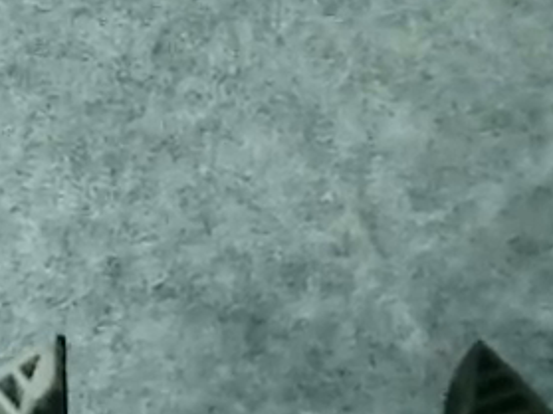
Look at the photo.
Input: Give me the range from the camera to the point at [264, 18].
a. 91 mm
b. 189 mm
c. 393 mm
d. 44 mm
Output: b
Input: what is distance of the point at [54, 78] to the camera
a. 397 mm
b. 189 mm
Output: b
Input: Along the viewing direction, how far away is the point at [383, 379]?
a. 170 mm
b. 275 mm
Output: a
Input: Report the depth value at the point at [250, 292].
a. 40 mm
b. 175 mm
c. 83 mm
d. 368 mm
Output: b
